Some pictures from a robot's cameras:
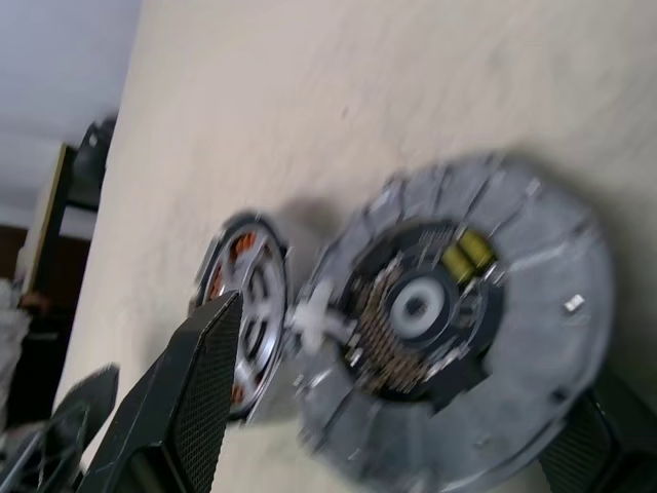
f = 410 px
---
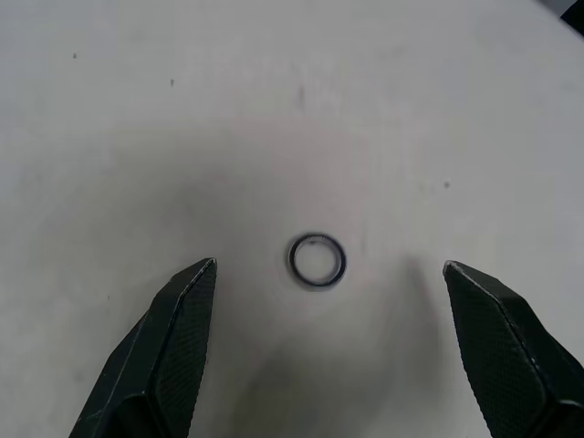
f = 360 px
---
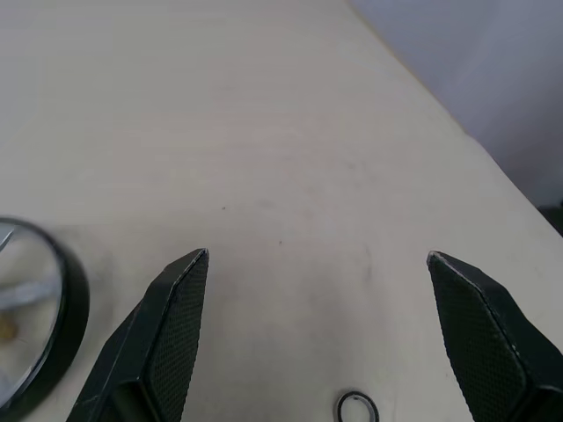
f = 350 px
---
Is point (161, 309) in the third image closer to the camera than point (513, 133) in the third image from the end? Yes.
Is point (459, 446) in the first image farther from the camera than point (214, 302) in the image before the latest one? No.
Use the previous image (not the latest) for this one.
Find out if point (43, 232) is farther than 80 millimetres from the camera Yes.
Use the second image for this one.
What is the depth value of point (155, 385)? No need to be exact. 63 millimetres.
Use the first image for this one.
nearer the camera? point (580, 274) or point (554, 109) Point (580, 274).
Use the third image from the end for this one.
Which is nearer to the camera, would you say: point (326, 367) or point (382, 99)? Point (326, 367).
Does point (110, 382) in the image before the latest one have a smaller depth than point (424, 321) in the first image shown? Yes.
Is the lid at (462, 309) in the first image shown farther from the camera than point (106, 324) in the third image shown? No.
